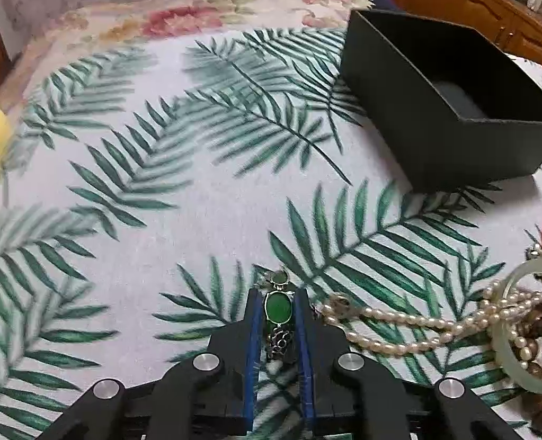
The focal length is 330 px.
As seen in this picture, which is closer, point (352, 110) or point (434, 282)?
point (434, 282)

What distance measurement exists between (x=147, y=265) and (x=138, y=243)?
13 millimetres

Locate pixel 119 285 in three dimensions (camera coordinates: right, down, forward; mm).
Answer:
(-69, 29, 134)

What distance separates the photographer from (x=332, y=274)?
0.144 m

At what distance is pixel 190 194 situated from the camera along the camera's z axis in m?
0.164

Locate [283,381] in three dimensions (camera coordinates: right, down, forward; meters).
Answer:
(0.005, 0.064, 0.117)

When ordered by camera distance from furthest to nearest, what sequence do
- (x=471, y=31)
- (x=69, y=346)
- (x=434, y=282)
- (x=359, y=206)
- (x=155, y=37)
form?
(x=155, y=37), (x=471, y=31), (x=359, y=206), (x=434, y=282), (x=69, y=346)

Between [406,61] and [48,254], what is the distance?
21.4 centimetres

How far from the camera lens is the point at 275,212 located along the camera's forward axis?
0.161 m

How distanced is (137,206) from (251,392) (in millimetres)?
118

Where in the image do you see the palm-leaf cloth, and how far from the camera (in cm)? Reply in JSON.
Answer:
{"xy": [184, 197], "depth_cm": 16.3}

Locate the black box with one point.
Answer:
(453, 106)

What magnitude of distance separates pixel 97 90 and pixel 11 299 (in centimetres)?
16.8

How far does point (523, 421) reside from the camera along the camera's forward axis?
100 millimetres

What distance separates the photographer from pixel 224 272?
0.142m

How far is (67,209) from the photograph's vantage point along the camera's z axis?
154 millimetres

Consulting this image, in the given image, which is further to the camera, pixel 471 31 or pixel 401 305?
pixel 471 31

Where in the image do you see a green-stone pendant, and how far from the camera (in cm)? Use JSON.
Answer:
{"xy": [277, 307], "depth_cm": 11.7}

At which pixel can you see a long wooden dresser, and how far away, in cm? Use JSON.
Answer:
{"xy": [516, 16], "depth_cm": 91.2}

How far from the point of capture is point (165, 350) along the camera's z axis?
121 millimetres

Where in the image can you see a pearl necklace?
[400,324]

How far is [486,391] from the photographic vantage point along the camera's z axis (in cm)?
11.2
